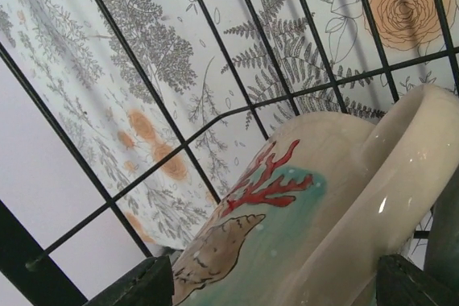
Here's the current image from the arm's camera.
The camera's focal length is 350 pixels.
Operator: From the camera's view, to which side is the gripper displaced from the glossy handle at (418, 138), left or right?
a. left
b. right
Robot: a.
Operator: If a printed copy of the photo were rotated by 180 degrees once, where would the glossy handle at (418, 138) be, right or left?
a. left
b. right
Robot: a.
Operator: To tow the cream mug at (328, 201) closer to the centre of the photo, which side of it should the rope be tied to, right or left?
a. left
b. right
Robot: a.
